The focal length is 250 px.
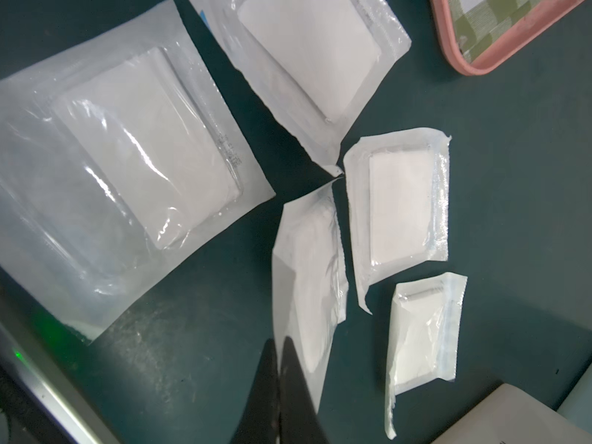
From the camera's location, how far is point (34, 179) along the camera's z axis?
0.095 metres

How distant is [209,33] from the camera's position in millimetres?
114

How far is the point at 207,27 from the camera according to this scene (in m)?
0.113

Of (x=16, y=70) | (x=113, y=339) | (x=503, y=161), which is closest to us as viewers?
(x=16, y=70)

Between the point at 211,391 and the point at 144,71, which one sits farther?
the point at 211,391

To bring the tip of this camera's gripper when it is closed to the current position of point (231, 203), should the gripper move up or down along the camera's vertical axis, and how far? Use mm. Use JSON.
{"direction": "up", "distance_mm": 58}

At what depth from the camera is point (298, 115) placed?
0.453ft

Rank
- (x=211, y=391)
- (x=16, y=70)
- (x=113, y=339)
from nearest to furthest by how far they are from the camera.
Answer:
1. (x=16, y=70)
2. (x=113, y=339)
3. (x=211, y=391)

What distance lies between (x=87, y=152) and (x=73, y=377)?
10.3 centimetres

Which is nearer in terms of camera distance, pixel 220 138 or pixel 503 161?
pixel 220 138

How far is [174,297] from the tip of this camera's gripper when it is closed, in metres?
0.067

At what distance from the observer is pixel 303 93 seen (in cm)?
13.7

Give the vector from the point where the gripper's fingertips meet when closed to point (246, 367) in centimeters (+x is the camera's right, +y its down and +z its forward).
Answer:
(-2.4, 3.6, 5.9)

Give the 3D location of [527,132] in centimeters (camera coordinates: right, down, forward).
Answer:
(20.1, -7.3, 23.2)

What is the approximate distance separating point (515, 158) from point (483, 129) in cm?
5.2

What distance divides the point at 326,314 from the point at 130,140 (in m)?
0.136

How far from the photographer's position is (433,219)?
0.200m

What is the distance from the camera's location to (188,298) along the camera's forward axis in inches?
5.19

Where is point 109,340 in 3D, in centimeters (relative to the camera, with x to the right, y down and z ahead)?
(-9.4, 5.6, 11.9)

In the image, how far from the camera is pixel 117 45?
9.7cm

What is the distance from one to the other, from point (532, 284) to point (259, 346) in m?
0.297

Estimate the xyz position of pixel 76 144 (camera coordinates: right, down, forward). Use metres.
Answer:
(-0.094, -0.031, 0.099)

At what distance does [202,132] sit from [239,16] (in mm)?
56

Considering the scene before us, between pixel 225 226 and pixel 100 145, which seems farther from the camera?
pixel 225 226

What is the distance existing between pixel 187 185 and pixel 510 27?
0.812 ft

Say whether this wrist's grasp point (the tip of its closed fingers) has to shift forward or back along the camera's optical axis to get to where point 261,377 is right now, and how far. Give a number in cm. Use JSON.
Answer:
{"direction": "back", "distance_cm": 2.2}

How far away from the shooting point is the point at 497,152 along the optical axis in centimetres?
22.1
